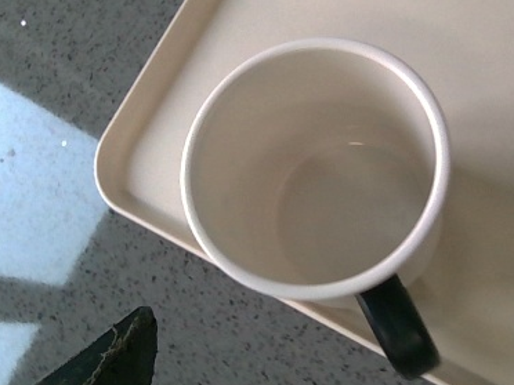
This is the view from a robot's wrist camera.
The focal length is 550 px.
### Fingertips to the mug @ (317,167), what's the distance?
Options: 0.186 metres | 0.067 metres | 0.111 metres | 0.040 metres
0.186 metres

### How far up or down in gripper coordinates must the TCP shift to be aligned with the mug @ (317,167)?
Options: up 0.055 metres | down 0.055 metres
down 0.055 metres

